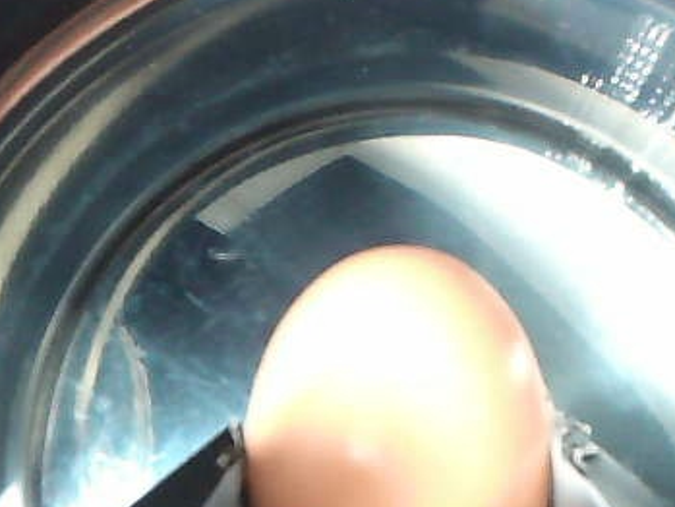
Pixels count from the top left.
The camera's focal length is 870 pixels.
- Compute the depth of pixel (142, 368) in camera coordinates.
Options: 309mm | 174mm
- 174mm
- Let me know the depth of pixel (277, 173).
Options: 113mm | 297mm | 69mm | 183mm
- 183mm
- Tell me the distance from the viewpoint to pixel (664, 413).
Options: 56mm | 167mm | 81mm | 116mm
- 167mm
- Give me the range from the camera to pixel (192, 335).
Options: 315mm | 561mm | 177mm
- 177mm
- What depth does the camera see pixel (293, 64) at?
Options: 328mm | 158mm | 682mm
- 158mm
- Could you estimate how far pixel (180, 387) is from the camera?
Options: 82mm | 176mm
- 176mm
- In the actual world, pixel (293, 64) is how far from pixel (180, 387)?
Options: 238mm | 67mm | 36mm | 126mm
- 67mm
